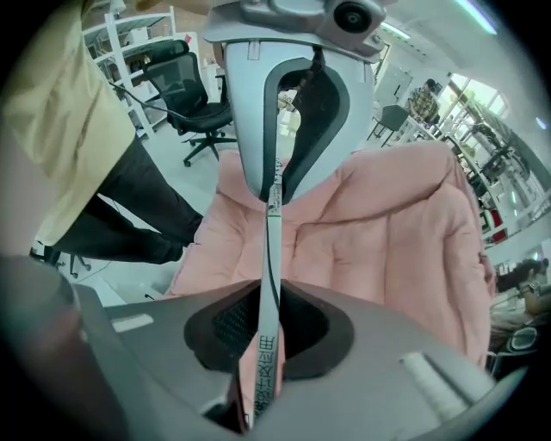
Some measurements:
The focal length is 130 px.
How far off is the spot at pixel (394, 204) from the spot at pixel (187, 161)?
A. 138.4 centimetres
B. 208.8 centimetres
Answer: B
need distance the spot at pixel (312, 205) to the spot at pixel (339, 232)
A. 23.3 centimetres
B. 11.8 centimetres
Answer: B
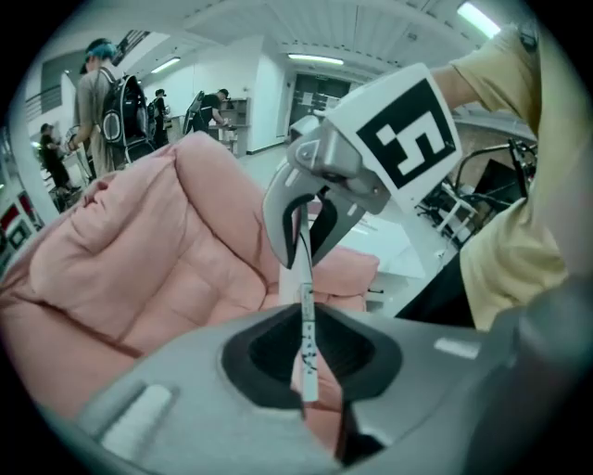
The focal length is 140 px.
How far off is the spot at pixel (336, 157) from the spot at pixel (183, 261)?
A. 9.4 centimetres
B. 4.6 centimetres
C. 38.9 centimetres
D. 19.1 centimetres
Answer: C
need distance the spot at pixel (208, 292) to the spot at pixel (397, 281)
A. 92.3 centimetres
B. 64.4 centimetres
Answer: A
